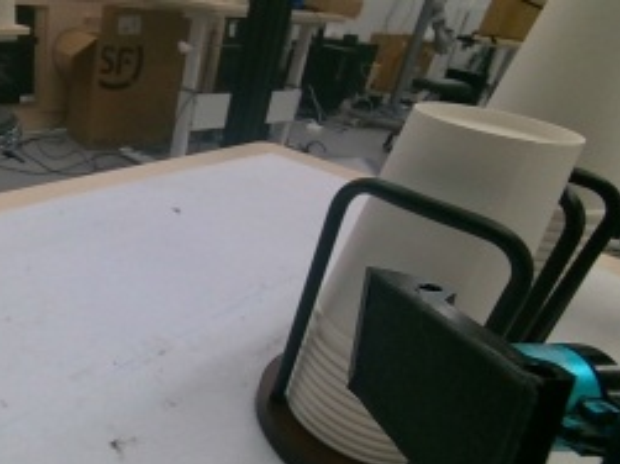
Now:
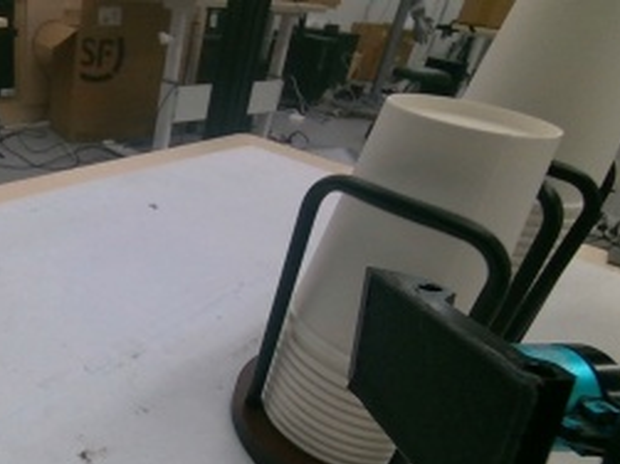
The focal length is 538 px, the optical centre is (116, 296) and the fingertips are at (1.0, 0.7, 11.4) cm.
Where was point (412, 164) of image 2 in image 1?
[439, 168]
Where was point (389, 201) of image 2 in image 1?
[416, 203]
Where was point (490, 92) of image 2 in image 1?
[513, 102]
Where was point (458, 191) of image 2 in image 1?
[483, 194]
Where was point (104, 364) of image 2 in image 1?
[132, 359]
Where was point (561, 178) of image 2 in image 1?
[584, 186]
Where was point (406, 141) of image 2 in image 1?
[432, 146]
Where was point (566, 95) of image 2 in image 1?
[589, 105]
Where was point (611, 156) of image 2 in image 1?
out of view
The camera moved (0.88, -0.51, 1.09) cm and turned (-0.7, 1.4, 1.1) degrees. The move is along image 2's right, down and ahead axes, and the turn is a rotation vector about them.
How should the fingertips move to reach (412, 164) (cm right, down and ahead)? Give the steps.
Match in image 1: (439, 168)
Lens distortion: small
With the camera's turn undone = (439, 168) rotated by (0.7, -1.4, -1.1) degrees = (420, 157)
Shift in x = 420 - 412 = 8 px, too small to triangulate
Depth by eye: about 17.4 cm
Right of the camera = (x - centre x) * depth / focal length = (412 - 116) * 17.4 / 538 = 9.6 cm
Down from the camera = (y - centre y) * depth / focal length = (164 - 296) * 17.4 / 538 = -4.3 cm
From the fingertips = (right, down, depth) - fingertips = (9.6, -4.3, 17.4) - (1.0, 0.7, 11.4) = (8.6, -5.0, 6.0) cm
Between the fingers? no
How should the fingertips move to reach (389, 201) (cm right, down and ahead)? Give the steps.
Match in image 1: (416, 203)
Lens distortion: small
With the camera's turn undone = (416, 203) rotated by (0.7, -1.4, -1.1) degrees = (398, 192)
Shift in x = 398 - 389 = 9 px, too small to triangulate
Depth by eye: about 16.6 cm
Right of the camera = (x - centre x) * depth / focal length = (389 - 116) * 16.6 / 538 = 8.4 cm
Down from the camera = (y - centre y) * depth / focal length = (201 - 296) * 16.6 / 538 = -2.9 cm
From the fingertips = (right, down, depth) - fingertips = (8.4, -2.9, 16.6) - (1.0, 0.7, 11.4) = (7.4, -3.6, 5.2) cm
Between the fingers? no
